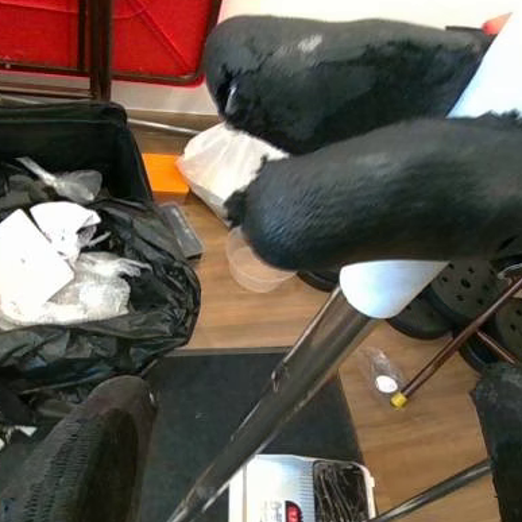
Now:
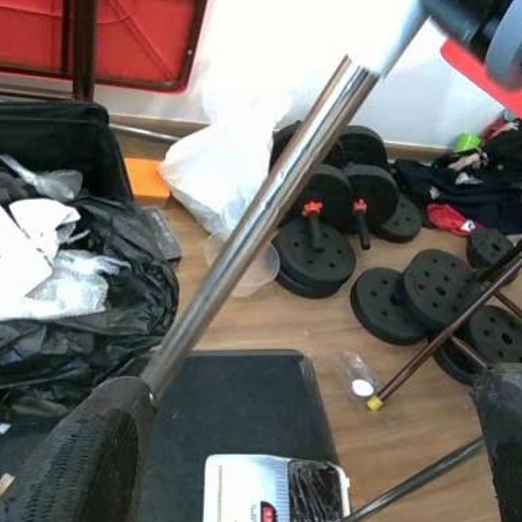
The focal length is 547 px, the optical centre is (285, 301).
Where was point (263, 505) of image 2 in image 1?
[288, 504]
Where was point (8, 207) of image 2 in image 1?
[29, 210]
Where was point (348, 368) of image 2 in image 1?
[372, 364]
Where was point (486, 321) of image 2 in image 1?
[512, 314]
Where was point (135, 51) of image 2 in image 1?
[152, 46]
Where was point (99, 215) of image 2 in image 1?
[119, 217]
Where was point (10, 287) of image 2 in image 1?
[32, 292]
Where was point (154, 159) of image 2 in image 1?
[172, 154]
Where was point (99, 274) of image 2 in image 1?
[120, 277]
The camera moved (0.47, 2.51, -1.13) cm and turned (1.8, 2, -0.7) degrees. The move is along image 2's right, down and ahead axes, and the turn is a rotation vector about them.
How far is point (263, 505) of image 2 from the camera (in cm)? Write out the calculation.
In image 1: (288, 504)
Lens distortion: small
Without the rotation = (288, 504) rotated by (-1.8, -2, 0.7) degrees = (266, 524)
Disparity in y = 524 - 505 = 19 px
Pixels from centre = 524 - 301 = 223 px
Depth = (focal length * move down - pixels from centre * move ahead) / disparity = (547 * 2.51 - 223 * (-1.13)) / 19 = (1372.97 - (-251.99)) / 19 = 1624.96 / 19 = 85.5 cm
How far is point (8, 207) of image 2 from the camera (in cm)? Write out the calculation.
In image 1: (29, 210)
Lens distortion: small
Without the rotation = (29, 210) rotated by (-1.8, -2, 0.7) degrees = (8, 223)
Disparity in y = 223 - 207 = 16 px
Pixels from centre = 223 - 301 = -78 px
Depth = (focal length * move down - pixels from centre * move ahead) / disparity = (547 * 2.51 - (-78) * (-1.13)) / 16 = (1372.97 - 88.14) / 16 = 1284.83 / 16 = 80.3 cm
